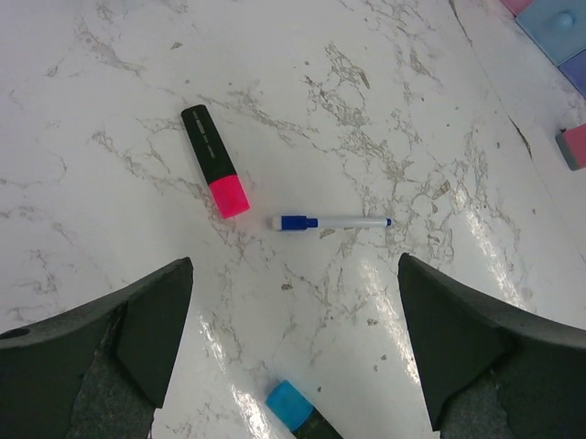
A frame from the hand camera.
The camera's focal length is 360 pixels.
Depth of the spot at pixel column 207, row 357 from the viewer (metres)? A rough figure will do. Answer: 0.30 metres.
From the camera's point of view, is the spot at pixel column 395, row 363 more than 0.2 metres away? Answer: Yes.
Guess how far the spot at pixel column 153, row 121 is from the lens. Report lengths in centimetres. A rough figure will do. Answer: 33 centimetres.
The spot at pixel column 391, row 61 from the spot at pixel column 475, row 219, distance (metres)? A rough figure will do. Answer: 0.18 metres.
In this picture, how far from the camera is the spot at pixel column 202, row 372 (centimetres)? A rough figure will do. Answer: 30 centimetres.
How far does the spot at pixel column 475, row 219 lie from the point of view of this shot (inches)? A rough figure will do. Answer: 14 inches.
